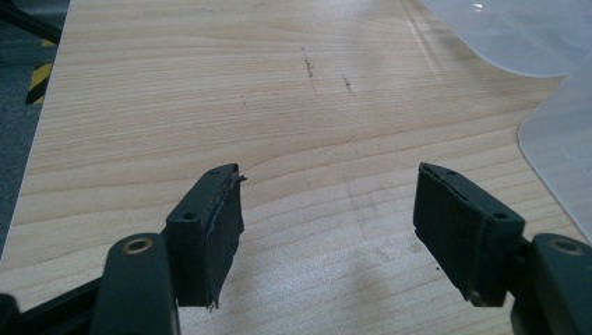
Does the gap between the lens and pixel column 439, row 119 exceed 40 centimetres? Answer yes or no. No.
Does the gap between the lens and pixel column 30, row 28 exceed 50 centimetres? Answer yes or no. Yes.
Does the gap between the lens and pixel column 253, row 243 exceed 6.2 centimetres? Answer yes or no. Yes.
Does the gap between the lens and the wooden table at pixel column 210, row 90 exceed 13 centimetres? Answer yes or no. Yes.
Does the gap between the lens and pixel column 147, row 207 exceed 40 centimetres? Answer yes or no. No.
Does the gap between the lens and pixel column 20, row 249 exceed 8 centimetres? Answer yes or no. Yes.
